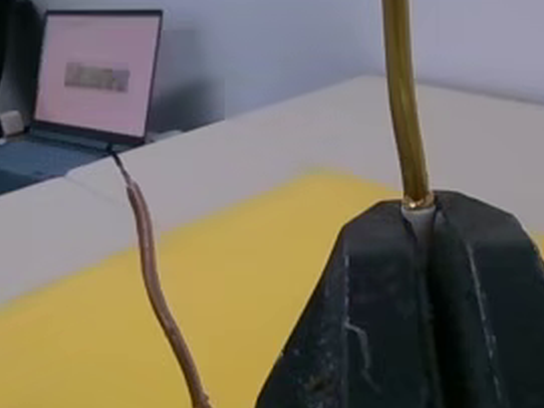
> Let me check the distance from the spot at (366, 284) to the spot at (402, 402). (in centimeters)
I get 1.5cm.
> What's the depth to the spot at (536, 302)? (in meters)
0.069m from the camera.
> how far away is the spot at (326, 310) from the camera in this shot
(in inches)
About 3.0in from the camera.
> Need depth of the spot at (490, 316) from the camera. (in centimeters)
The depth is 6.8cm.
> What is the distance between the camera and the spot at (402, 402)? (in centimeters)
6.2cm from the camera.
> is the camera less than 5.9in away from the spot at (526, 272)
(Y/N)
Y
